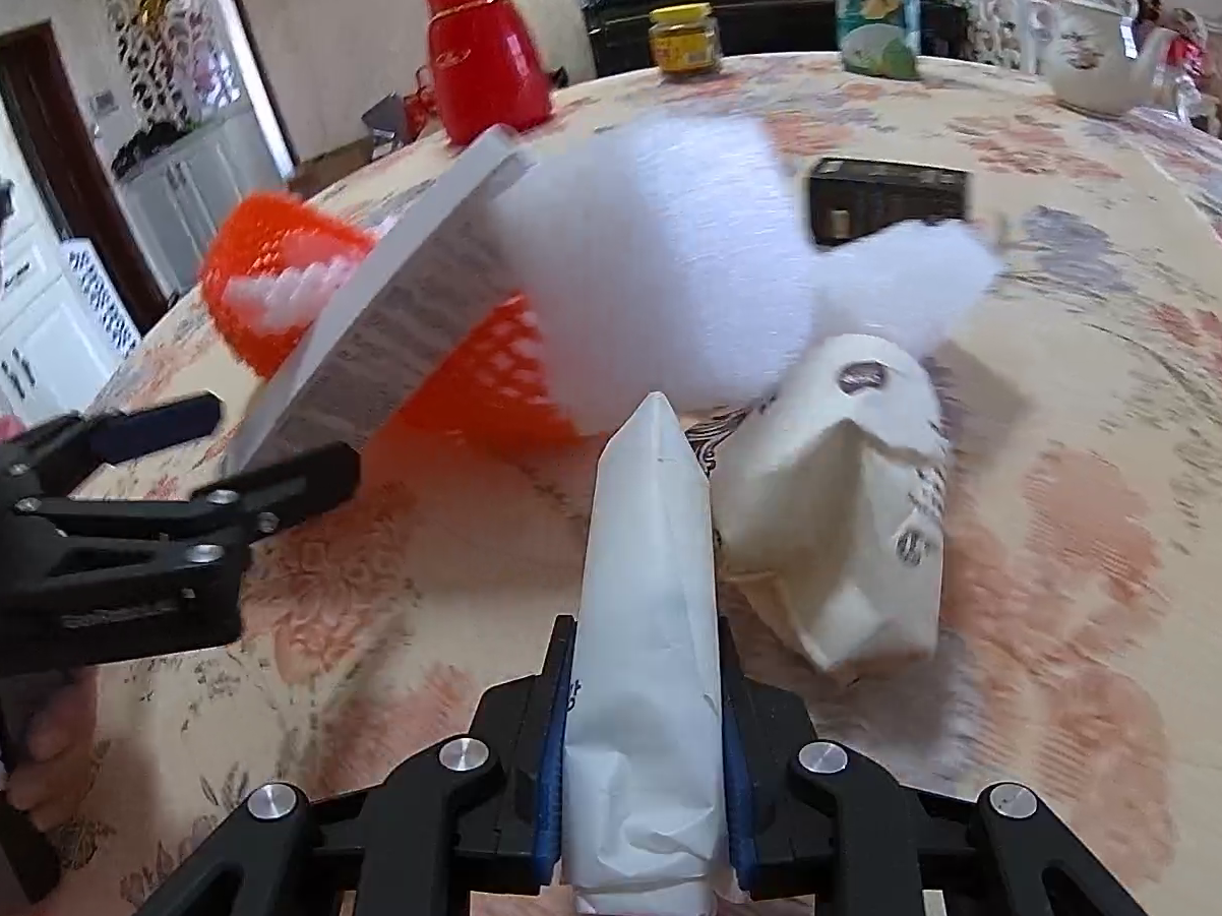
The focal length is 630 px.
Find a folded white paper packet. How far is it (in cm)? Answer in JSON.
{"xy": [648, 626], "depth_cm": 9.4}
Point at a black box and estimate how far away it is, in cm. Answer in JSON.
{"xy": [887, 199], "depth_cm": 26.6}
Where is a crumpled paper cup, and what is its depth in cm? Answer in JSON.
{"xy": [846, 513], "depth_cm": 11.6}
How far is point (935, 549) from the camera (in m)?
0.114
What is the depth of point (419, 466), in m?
0.227
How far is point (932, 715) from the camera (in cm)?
12.9
